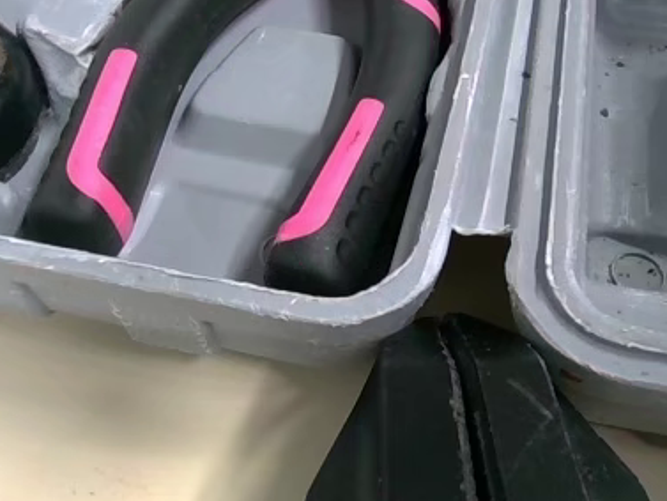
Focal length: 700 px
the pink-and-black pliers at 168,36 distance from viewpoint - 11.0 cm.
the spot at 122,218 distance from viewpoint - 9.6 cm.
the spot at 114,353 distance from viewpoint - 10.3 cm.
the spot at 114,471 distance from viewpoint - 9.5 cm.
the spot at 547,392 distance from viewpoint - 6.8 cm.
